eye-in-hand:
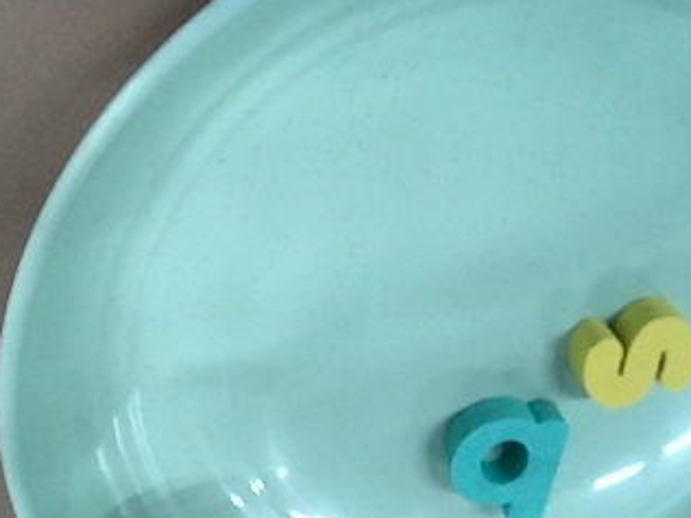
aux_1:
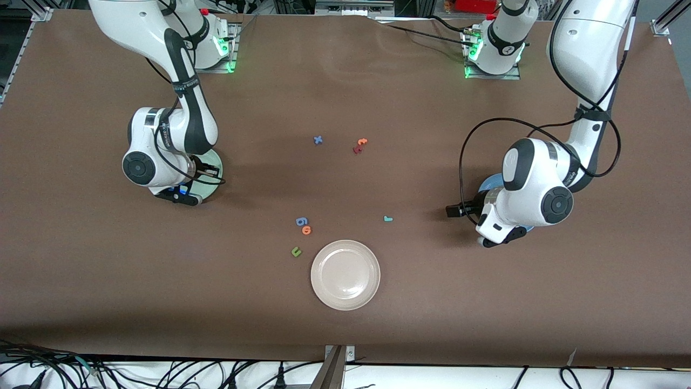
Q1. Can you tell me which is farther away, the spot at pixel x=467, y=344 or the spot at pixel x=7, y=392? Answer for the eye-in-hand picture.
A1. The spot at pixel x=467, y=344

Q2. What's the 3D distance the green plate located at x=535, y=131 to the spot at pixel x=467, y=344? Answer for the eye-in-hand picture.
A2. 4.6 cm

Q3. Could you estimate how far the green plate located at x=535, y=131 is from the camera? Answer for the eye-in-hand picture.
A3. 15.5 cm

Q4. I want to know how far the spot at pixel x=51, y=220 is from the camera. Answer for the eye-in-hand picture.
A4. 12.6 cm

